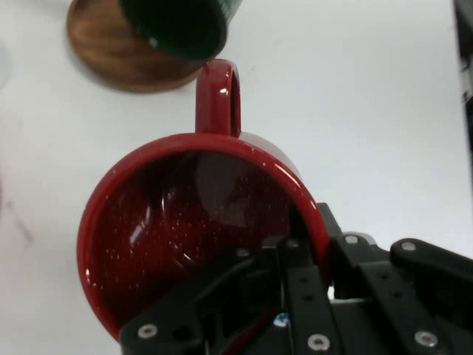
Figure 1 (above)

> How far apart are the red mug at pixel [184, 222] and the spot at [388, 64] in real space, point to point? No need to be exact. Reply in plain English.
The distance is about 326 millimetres.
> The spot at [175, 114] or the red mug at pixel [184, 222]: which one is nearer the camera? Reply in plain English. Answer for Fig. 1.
The red mug at pixel [184, 222] is in front.
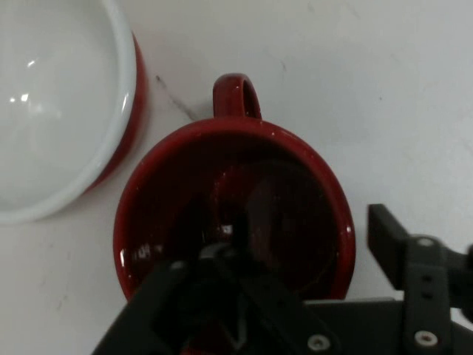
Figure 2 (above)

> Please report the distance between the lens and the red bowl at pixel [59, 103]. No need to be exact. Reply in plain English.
Roughly 302 millimetres.
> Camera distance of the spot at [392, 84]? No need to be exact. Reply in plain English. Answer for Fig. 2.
Approximately 257 millimetres.
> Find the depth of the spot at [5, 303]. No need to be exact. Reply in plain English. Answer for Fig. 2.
The depth is 313 millimetres.
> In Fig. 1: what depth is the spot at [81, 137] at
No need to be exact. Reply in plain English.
Close to 397 millimetres.
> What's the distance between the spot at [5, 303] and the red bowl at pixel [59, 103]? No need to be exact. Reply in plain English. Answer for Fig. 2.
Roughly 144 millimetres in a straight line.
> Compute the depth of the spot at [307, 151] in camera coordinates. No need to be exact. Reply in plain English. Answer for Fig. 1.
I'd say 419 millimetres.
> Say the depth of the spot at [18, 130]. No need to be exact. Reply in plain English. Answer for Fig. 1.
Roughly 393 millimetres from the viewpoint.
